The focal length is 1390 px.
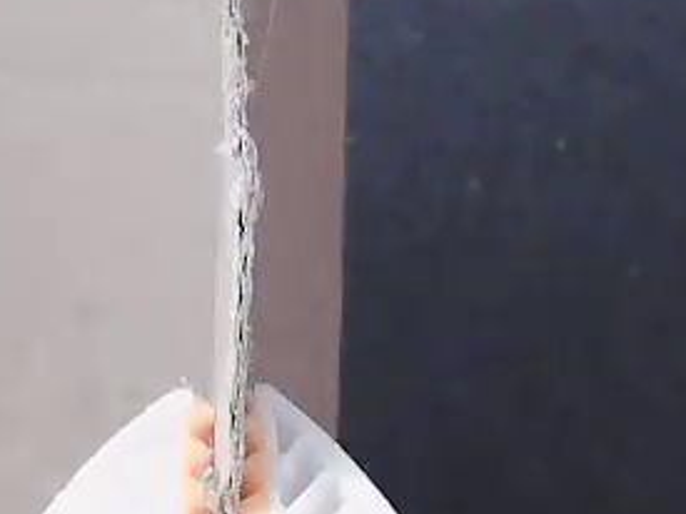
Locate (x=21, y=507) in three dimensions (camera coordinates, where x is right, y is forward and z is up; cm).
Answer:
(-5.0, 20.8, -4.0)

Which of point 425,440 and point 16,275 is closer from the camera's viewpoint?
point 16,275

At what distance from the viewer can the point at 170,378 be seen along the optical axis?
20.0 centimetres

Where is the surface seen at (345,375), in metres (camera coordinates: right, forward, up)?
(0.001, 0.296, -0.025)

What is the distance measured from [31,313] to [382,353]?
106 millimetres

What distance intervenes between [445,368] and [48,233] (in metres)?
0.113

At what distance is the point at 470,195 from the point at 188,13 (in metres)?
0.113

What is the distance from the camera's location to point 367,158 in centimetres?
30.1

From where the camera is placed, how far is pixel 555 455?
28.3 cm

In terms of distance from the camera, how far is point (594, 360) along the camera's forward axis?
0.929ft

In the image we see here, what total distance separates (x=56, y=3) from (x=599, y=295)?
0.450ft

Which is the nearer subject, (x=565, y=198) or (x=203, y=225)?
(x=203, y=225)

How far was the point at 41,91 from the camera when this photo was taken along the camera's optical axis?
20.1 cm

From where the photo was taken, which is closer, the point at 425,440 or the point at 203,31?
the point at 203,31

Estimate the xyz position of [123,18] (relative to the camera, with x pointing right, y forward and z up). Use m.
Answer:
(-0.032, 0.196, 0.035)

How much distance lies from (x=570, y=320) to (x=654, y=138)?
4.3 centimetres

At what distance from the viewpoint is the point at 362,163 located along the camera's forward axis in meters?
0.301

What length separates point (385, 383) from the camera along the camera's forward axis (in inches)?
11.56

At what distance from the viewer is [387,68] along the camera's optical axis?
302 millimetres

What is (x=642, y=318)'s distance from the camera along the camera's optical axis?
282 millimetres

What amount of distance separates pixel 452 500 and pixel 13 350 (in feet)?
0.379
